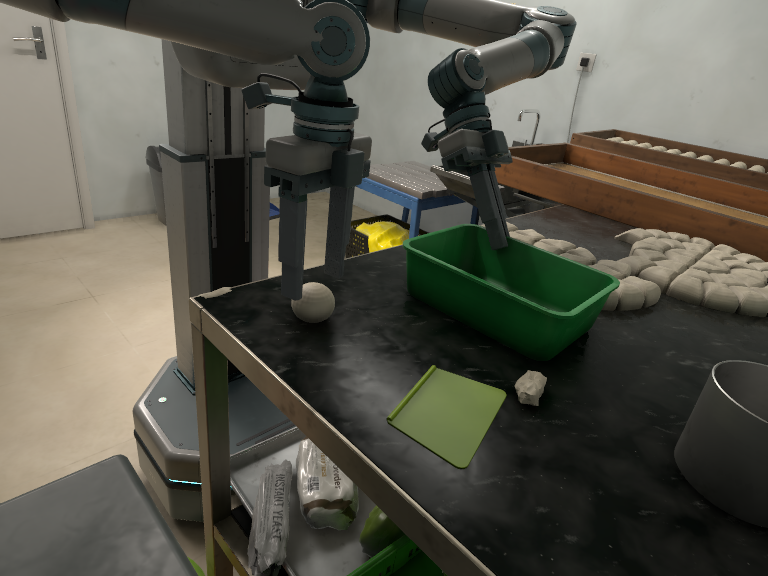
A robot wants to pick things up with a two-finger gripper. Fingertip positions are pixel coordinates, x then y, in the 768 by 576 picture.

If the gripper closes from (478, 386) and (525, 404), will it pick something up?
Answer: No

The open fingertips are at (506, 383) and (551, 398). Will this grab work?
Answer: Yes

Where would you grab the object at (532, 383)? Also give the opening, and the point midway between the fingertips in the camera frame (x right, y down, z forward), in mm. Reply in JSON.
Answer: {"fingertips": [[505, 383], [551, 401]], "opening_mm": 50, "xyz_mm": [152, 110, 518]}

